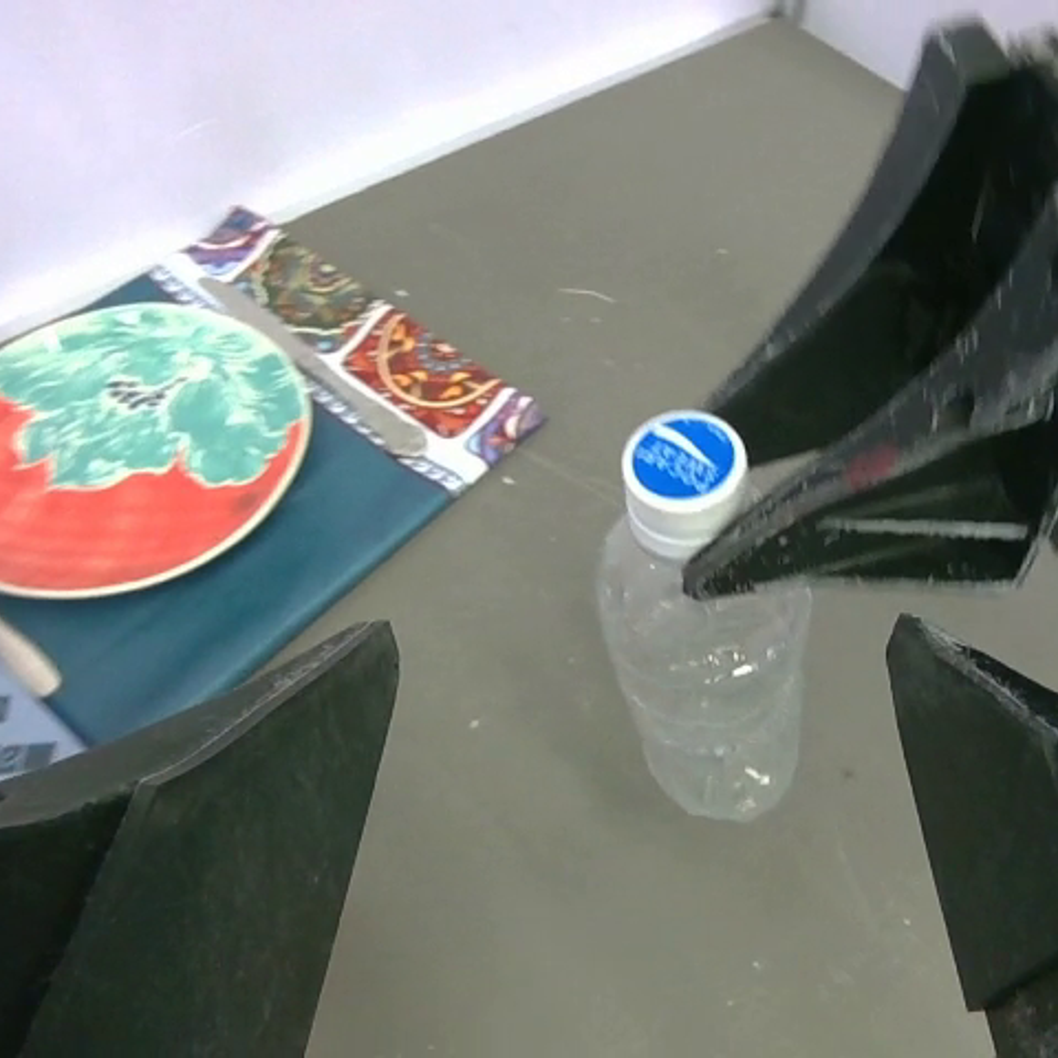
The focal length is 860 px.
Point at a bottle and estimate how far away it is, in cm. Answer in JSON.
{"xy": [706, 671], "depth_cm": 25.1}
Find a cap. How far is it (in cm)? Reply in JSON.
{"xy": [682, 463], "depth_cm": 20.2}
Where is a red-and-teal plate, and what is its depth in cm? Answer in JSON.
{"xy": [120, 446], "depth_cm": 52.2}
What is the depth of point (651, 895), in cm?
42.3
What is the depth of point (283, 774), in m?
0.106
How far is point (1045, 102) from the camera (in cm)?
15.7
